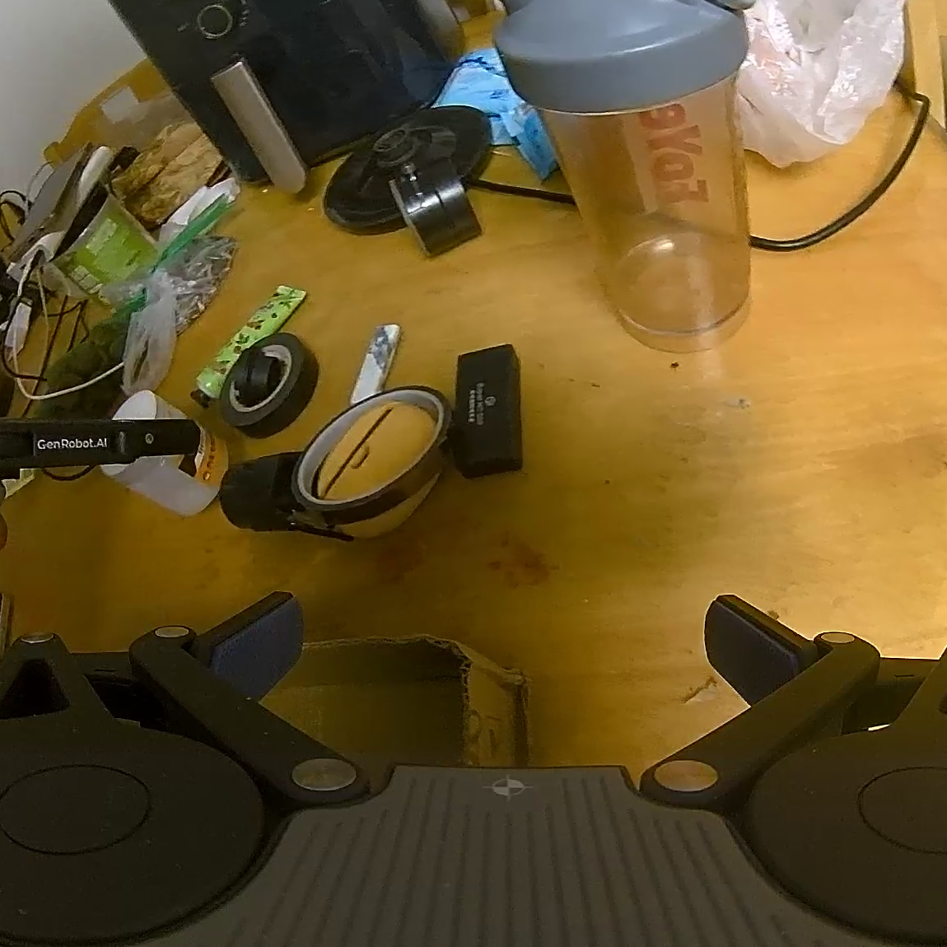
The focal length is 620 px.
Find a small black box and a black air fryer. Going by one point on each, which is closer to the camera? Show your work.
Small black box: at (487, 410), depth ~ 30.8 cm
Black air fryer: at (275, 34), depth ~ 40.3 cm
Compare the depths: 30.8 < 40.3
Closer to the camera: small black box
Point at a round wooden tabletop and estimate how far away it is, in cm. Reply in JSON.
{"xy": [843, 454], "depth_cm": 24.8}
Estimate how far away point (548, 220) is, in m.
0.379
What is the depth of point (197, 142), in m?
0.656
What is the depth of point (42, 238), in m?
0.429
